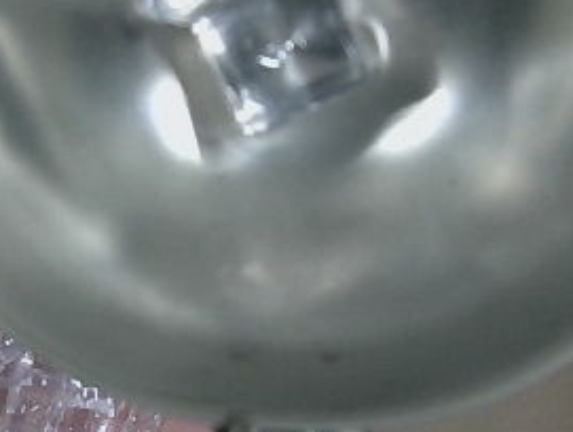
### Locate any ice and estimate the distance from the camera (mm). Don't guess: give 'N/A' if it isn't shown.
[242, 22], 145 mm

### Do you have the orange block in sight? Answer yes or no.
no

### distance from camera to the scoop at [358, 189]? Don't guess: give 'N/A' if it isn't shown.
143 mm

